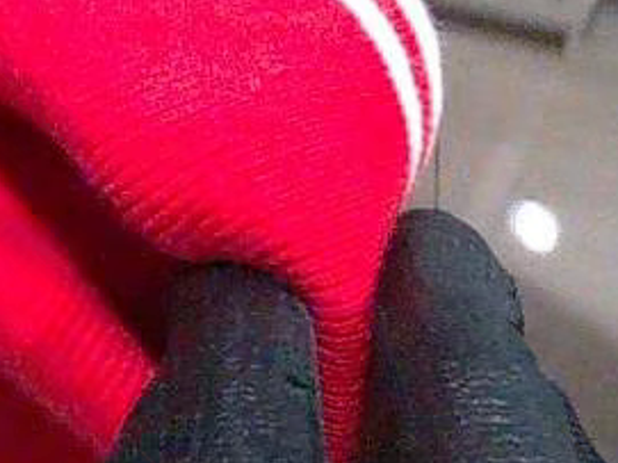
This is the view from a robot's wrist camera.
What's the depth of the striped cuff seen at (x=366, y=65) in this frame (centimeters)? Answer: 8.8 cm.
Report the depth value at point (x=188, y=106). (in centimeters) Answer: 7.7 cm.
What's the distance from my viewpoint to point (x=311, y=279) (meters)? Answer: 0.077 m.
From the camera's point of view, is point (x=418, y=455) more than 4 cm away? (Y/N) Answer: Y.
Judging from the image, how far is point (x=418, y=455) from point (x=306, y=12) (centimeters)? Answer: 4.2 cm.
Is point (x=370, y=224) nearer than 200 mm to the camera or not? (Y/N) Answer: Y.
